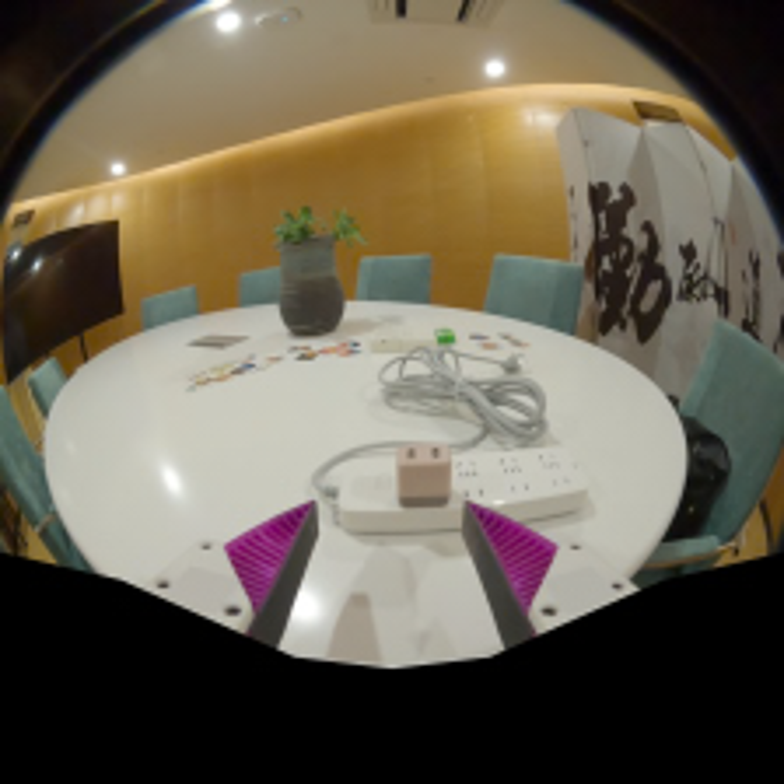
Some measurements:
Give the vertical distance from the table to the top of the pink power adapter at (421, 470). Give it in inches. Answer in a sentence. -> Its top is 3.1 in up.
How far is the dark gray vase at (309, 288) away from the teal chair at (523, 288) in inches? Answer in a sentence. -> I'd say 37.4 in.
